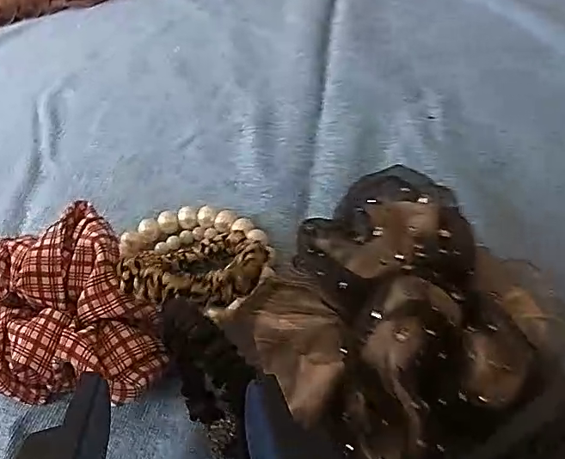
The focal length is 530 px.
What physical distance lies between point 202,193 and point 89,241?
7.4cm

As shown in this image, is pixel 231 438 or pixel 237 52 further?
pixel 237 52

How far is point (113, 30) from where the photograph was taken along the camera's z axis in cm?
37.4

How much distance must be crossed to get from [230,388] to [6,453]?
0.329 feet

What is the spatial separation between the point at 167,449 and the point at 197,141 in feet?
0.513

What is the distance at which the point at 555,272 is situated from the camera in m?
0.180

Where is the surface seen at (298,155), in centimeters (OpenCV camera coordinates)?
(0.8, -3.4, 24.4)

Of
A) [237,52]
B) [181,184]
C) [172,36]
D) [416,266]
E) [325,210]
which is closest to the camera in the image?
[416,266]

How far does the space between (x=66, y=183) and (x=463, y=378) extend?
218 mm

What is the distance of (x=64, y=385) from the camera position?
0.545ft

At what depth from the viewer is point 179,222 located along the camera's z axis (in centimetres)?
22.2

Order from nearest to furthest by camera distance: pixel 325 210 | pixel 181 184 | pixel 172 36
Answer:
1. pixel 325 210
2. pixel 181 184
3. pixel 172 36

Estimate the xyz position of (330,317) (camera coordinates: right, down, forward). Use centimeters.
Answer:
(1.4, 2.5, 15.0)

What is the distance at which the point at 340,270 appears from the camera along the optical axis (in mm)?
153

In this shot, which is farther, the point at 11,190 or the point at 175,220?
the point at 11,190

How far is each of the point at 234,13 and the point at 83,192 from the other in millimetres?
183

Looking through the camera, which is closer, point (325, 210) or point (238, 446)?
point (238, 446)

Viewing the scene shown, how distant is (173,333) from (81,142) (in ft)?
0.586

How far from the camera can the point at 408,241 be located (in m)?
0.145

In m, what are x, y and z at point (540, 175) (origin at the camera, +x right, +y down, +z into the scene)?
(0.114, -0.024, 0.211)

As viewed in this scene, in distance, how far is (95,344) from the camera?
16.1cm

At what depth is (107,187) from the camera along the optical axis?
0.828 ft

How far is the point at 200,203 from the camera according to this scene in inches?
9.23
